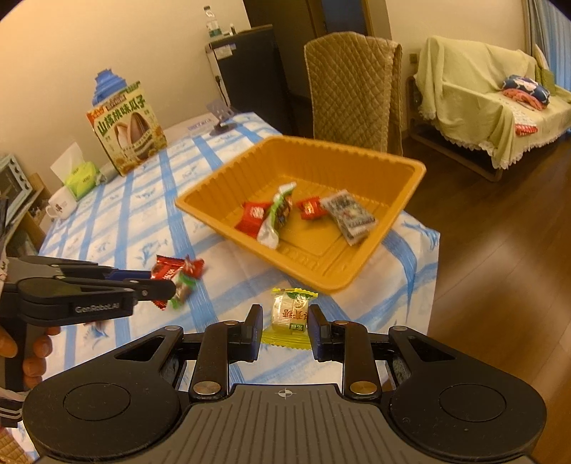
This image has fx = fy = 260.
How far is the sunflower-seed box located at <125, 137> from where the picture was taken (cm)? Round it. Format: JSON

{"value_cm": 64}

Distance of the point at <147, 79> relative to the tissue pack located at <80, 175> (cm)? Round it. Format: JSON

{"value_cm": 73}

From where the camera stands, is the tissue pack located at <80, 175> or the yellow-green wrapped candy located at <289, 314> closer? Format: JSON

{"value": "yellow-green wrapped candy"}

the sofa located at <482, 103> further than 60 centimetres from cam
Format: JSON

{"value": true}

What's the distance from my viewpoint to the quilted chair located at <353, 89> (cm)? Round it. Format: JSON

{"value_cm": 77}

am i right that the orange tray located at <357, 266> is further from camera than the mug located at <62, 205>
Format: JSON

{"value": false}

